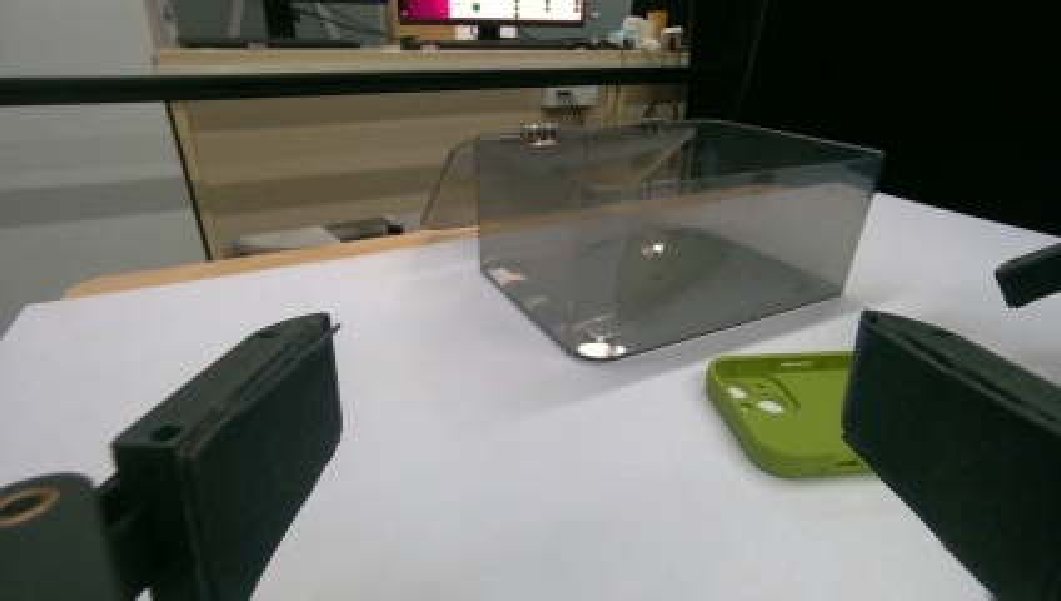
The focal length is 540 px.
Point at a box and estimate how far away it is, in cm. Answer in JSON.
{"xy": [676, 239], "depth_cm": 28.5}
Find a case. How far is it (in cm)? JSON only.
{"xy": [786, 414], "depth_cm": 25.9}
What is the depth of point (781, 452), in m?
0.222
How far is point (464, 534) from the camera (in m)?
0.197
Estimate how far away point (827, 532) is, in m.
0.201
